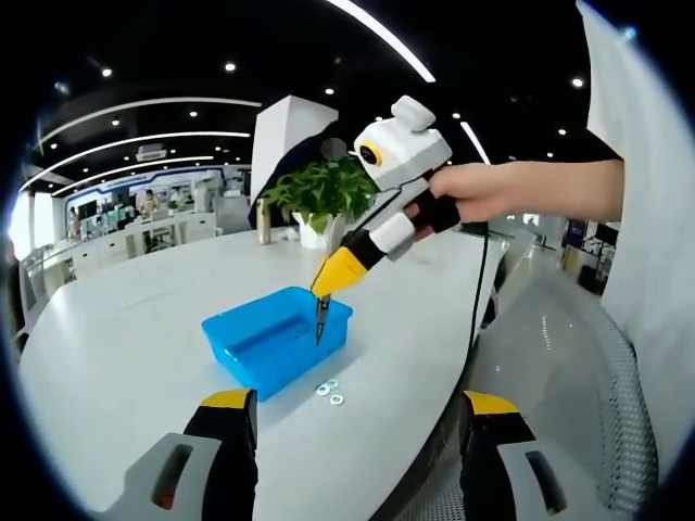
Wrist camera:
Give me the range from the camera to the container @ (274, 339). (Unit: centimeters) 30.4 centimeters or so.
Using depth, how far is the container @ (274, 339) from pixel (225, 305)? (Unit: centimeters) ~16.2 centimeters
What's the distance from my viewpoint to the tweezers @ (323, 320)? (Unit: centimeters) Looks like 20.8 centimeters.
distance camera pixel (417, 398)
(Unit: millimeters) I'd estimate 226 millimeters.
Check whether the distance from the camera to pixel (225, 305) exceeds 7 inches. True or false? True
